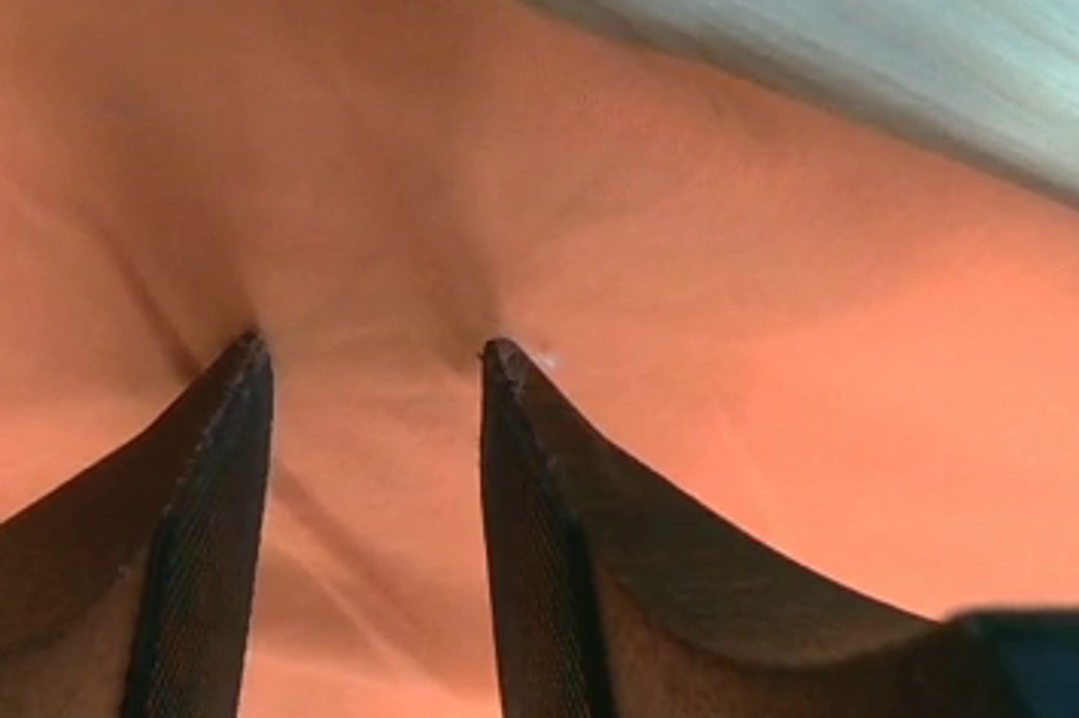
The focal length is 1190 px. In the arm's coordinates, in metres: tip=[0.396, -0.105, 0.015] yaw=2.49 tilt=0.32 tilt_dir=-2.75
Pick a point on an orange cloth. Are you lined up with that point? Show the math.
Orange cloth: pixel (16, 101)
Where the gripper would land: (367, 362)
Offset right in the image ≈ -0.037 m
Offset up in the image ≈ 0.041 m
Image right, in the arm's axes = (cos(yaw), sin(yaw)) = (cos(2.49), sin(2.49)) = (-0.795, 0.606)
Image up, in the arm's axes = (-sin(yaw), cos(yaw)) = (-0.606, -0.795)
Move = offset right × image right + offset up × image up = -0.037 × (-0.795, 0.606) + 0.041 × (-0.606, -0.795) = (0.005, -0.055) m
New position = tip + move = (0.396, -0.105) + (0.005, -0.055) = (0.401, -0.160) m
Distance to move = √(0.005² + (-0.055)²) = 0.055 m
Lined up (within 0.02 m)? 0.055 ≥ 0.02, so no
